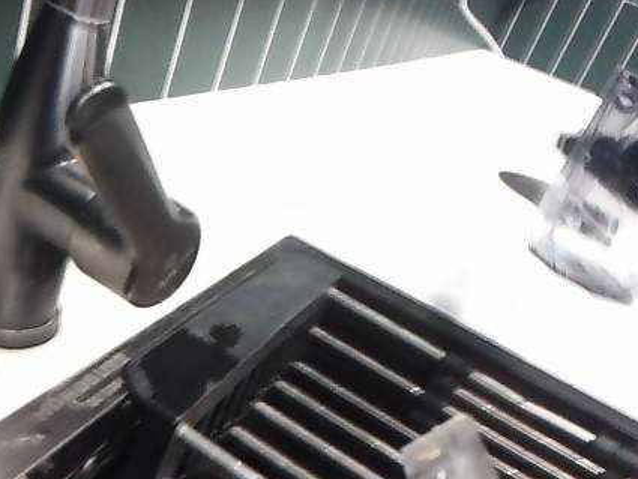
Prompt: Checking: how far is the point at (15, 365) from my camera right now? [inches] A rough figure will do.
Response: 11 inches.

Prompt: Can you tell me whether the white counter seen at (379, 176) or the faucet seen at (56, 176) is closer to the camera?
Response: The faucet.

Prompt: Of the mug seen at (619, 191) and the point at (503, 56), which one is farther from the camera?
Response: The point at (503, 56).

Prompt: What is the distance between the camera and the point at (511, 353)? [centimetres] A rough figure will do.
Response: 47 centimetres.

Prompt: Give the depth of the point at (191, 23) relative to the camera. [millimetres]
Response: 482 millimetres.

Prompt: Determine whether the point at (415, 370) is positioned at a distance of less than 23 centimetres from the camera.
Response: No.

